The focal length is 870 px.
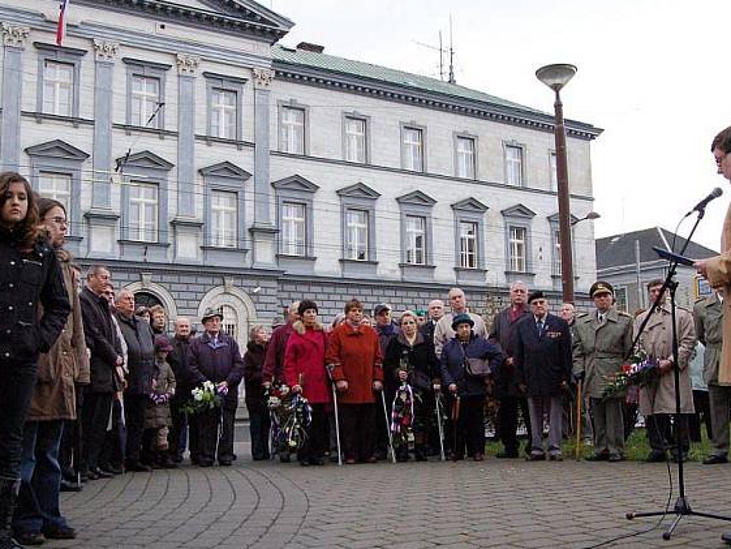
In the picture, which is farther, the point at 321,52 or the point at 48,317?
the point at 321,52

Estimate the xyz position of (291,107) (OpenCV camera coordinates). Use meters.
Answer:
(-3.37, -7.54, 39.30)

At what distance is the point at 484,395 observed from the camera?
11508 millimetres

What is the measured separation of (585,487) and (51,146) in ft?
95.4

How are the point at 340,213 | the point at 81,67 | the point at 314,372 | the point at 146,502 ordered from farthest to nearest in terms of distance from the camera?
the point at 340,213, the point at 81,67, the point at 314,372, the point at 146,502

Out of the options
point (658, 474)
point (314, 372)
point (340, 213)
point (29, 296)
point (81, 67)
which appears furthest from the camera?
point (340, 213)

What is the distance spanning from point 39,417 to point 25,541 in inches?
29.6

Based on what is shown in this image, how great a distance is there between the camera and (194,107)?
117 ft

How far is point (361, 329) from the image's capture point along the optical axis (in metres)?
11.8

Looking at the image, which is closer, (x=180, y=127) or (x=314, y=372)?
(x=314, y=372)

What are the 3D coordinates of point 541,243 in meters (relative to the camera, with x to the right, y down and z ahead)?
(9.42, -1.67, 46.74)

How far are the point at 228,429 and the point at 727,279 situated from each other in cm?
787

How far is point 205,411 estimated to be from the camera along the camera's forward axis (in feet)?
37.5

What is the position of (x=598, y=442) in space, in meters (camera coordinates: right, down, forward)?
(2.91, 2.10, 10.85)

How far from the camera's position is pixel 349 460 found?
11537 millimetres

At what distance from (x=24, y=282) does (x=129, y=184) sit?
98.7ft

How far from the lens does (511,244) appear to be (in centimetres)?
4569

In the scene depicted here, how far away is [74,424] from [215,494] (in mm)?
1498

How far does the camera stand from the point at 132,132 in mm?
34295

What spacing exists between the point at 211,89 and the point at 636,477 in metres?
31.0

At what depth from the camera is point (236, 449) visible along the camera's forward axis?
15.3m

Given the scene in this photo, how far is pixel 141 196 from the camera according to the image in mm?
34276

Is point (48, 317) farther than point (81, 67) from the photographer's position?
No
